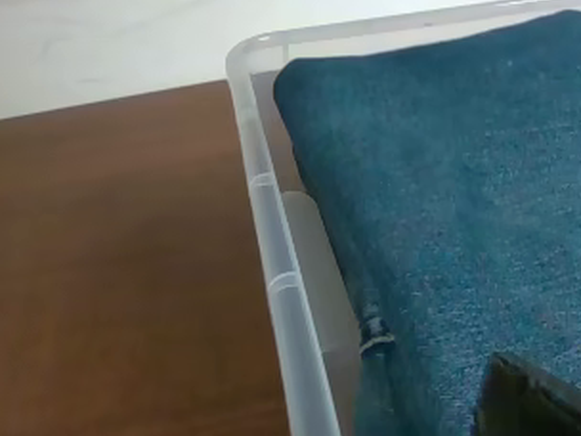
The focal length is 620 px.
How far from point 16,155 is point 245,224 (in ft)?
0.790

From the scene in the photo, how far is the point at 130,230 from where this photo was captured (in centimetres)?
41.5

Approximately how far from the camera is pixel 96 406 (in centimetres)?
29.8

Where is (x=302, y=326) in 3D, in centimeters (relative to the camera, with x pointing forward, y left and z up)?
(15.4, -0.2, -2.6)

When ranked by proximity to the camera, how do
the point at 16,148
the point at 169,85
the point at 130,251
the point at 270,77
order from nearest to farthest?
the point at 270,77
the point at 130,251
the point at 16,148
the point at 169,85

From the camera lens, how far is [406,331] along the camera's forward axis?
174mm

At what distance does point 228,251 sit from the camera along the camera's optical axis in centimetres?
39.2

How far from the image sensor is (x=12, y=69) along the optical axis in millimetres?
559

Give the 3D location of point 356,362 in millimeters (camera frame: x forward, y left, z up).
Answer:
(195, -19, -43)

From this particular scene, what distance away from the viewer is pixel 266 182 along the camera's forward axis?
8.17 inches

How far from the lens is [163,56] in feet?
1.939

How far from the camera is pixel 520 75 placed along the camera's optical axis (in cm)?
26.6

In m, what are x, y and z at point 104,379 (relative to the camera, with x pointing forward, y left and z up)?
(0.312, 0.095, -0.083)

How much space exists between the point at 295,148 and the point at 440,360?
0.359ft

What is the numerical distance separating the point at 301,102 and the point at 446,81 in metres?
0.061

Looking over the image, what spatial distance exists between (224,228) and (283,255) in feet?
0.783

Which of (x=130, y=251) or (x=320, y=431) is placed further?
(x=130, y=251)

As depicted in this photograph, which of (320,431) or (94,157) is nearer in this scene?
(320,431)

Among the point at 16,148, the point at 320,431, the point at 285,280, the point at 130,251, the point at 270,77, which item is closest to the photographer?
the point at 320,431

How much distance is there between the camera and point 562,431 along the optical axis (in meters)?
0.084

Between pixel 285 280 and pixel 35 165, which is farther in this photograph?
pixel 35 165

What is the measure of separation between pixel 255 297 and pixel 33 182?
0.233m

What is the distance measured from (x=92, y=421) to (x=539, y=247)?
0.209 m
